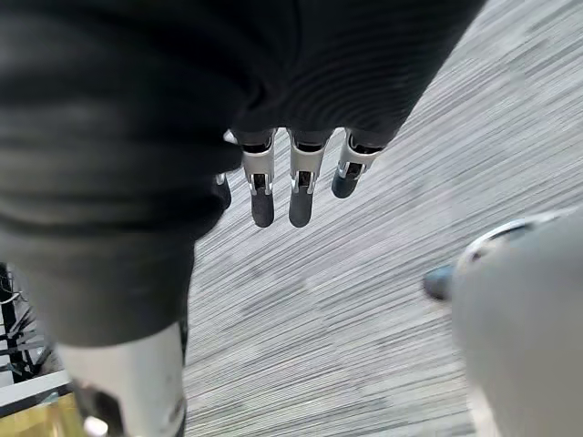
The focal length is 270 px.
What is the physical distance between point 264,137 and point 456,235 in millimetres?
483

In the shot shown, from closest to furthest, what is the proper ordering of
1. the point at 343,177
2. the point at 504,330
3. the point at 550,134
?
the point at 343,177 < the point at 504,330 < the point at 550,134

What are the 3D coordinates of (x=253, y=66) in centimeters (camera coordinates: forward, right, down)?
(4.7, -0.5, -2.8)

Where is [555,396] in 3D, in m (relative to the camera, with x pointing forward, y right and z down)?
(0.152, 0.155, 0.096)

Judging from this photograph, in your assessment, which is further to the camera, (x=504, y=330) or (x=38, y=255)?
(x=504, y=330)

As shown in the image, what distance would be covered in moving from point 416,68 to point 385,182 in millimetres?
520

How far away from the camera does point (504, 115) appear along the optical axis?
457mm

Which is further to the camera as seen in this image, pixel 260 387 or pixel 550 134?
pixel 260 387

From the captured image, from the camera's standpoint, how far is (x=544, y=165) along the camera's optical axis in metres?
0.43

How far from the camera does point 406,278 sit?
1.720ft

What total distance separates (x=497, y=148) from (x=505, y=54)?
0.16 metres

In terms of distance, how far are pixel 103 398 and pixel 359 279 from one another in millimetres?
553

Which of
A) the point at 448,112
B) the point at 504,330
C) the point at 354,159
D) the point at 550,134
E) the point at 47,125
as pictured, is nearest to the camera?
the point at 47,125

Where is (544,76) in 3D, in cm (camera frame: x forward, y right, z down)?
(43.2, 42.1, -24.7)

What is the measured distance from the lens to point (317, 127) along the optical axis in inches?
2.96

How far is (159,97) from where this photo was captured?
4.0cm

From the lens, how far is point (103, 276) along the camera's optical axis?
0.162 feet

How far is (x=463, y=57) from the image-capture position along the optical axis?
1.610 feet

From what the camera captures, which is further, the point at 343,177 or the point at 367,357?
the point at 367,357

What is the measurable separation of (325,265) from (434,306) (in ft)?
0.72

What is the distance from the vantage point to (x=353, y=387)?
571mm

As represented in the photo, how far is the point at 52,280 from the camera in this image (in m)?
0.05

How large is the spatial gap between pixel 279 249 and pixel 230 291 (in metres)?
0.19
